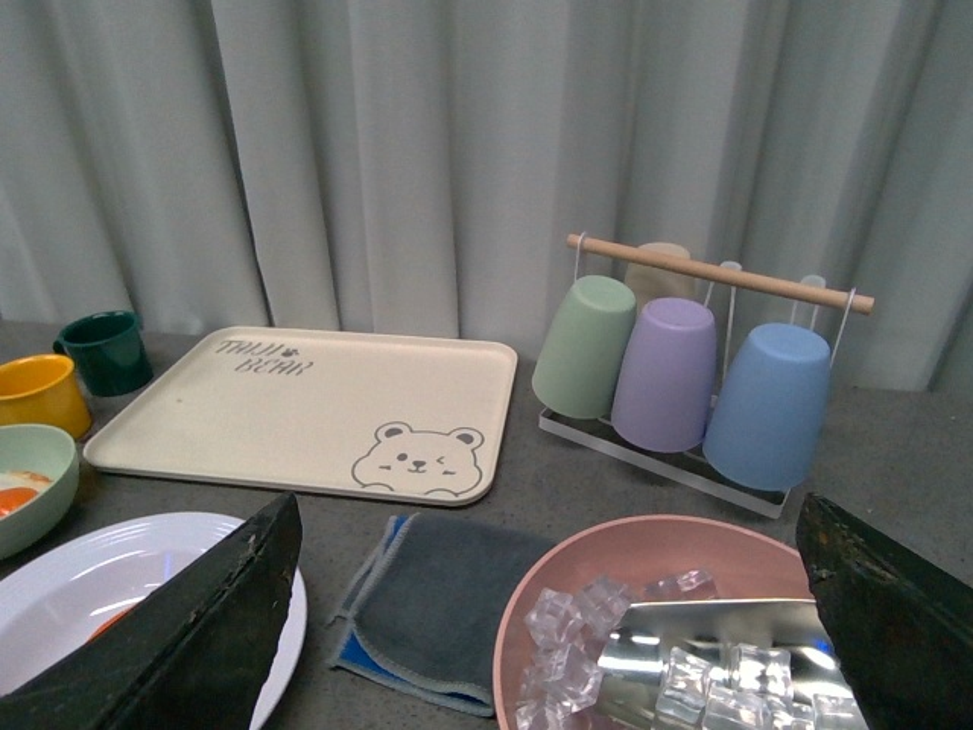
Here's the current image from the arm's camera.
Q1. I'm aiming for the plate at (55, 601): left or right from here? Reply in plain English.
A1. In this image, the plate at (55, 601) sits on the gripper's left.

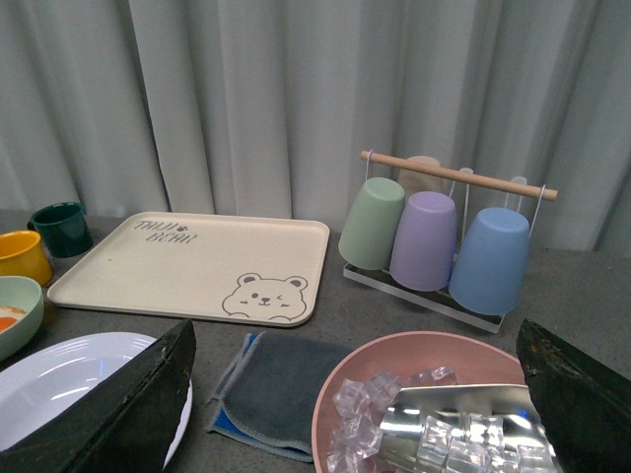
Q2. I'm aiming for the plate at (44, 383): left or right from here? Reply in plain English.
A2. In this image, the plate at (44, 383) sits on the gripper's left.

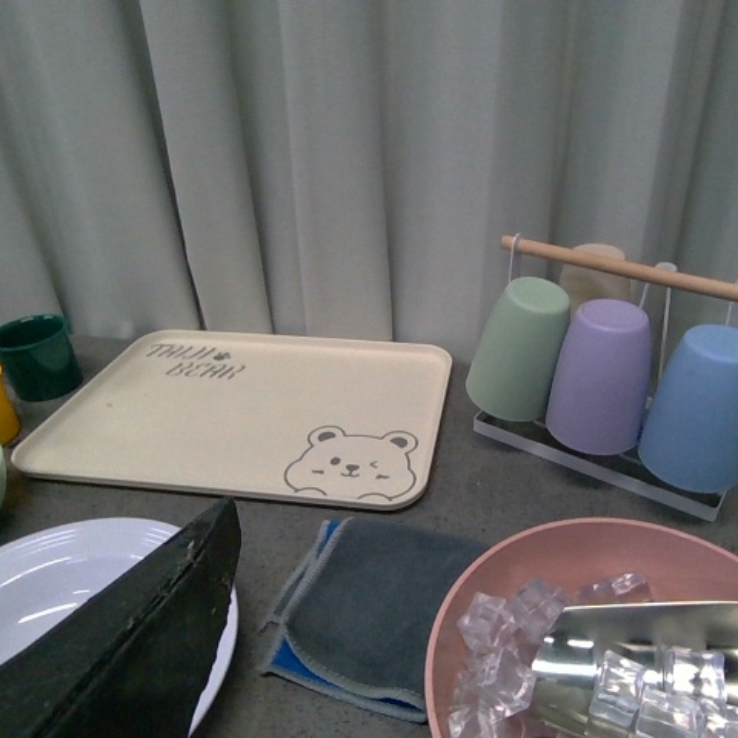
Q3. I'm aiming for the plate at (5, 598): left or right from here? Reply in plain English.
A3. In this image, the plate at (5, 598) sits on the gripper's left.

